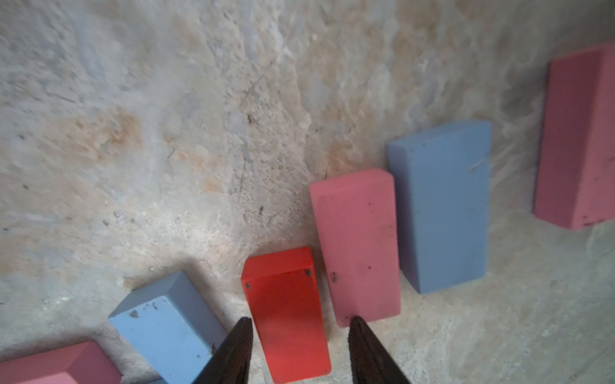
Which has the larger distance to the camera, the point at (152, 32) or the point at (226, 322)?
[A] the point at (152, 32)
[B] the point at (226, 322)
Answer: [B] the point at (226, 322)
Which has the larger distance to the camera, the point at (142, 284) or the point at (458, 24)?
[A] the point at (458, 24)
[B] the point at (142, 284)
Answer: [B] the point at (142, 284)
At what distance from the camera does the point at (461, 216) appear?
[A] 7.9 cm
[B] 4.1 cm
[C] 1.1 cm
[D] 2.1 cm
Answer: [A] 7.9 cm
Along the viewing direction, how far away is the point at (285, 196)?
[A] 8.9 cm
[B] 4.5 cm
Answer: [A] 8.9 cm
If you measured straight from the point at (458, 24) to the point at (208, 136) with a ruler, what would you get?
[A] 14.7 cm
[B] 9.3 cm
Answer: [B] 9.3 cm
Guess how far the point at (208, 136) is from the lens.
[A] 0.8 cm
[B] 1.7 cm
[C] 3.7 cm
[D] 7.9 cm
Answer: [D] 7.9 cm
